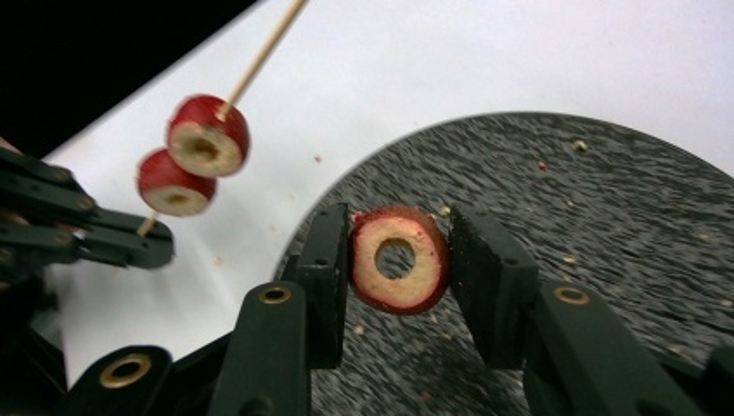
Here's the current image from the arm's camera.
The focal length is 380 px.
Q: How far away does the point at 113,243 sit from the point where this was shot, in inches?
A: Somewhere near 7.6 in.
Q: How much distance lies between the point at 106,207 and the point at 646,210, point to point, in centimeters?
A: About 37.1 cm, straight-line.
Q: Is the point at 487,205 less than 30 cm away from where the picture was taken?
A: Yes.
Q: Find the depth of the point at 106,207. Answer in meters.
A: Around 0.315 m.
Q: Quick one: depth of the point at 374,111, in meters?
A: Roughly 0.263 m.
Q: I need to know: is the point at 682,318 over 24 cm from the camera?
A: No.
